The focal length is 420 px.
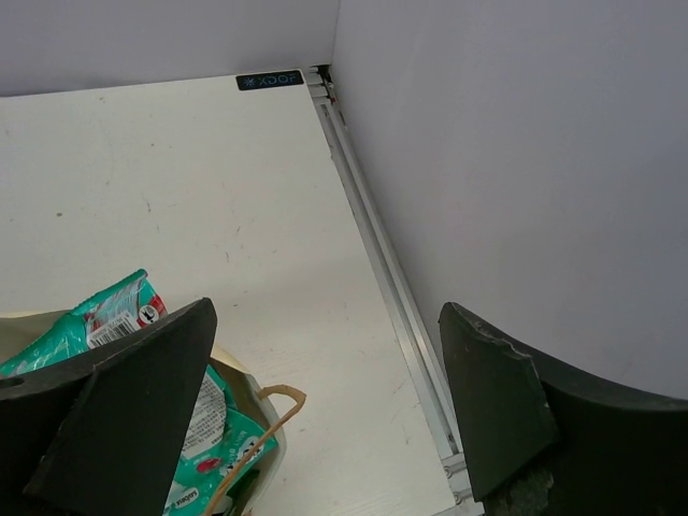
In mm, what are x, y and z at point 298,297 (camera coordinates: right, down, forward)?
(-61, 43, 558)

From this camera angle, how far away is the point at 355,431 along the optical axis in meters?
0.500

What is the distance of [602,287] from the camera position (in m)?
0.309

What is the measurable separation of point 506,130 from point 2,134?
66.8 cm

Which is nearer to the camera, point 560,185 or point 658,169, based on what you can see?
point 658,169

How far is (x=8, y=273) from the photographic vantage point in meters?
0.514

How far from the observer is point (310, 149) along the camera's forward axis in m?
0.660

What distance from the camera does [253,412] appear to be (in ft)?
0.873

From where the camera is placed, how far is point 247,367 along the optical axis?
20.16 inches

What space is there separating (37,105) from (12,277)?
27.8cm

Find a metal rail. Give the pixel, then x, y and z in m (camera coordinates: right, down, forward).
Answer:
[382, 269], at (0.054, 0.007, 0.601)

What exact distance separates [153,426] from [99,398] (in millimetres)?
27

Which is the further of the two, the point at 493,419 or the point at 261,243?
the point at 261,243

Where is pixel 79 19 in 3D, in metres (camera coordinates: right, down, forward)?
(-0.357, -0.329, 0.560)

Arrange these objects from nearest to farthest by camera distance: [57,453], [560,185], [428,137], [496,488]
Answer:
[57,453]
[496,488]
[560,185]
[428,137]

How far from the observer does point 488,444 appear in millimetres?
103

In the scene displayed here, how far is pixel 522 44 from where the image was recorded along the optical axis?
0.329 m

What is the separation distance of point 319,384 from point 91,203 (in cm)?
39.2
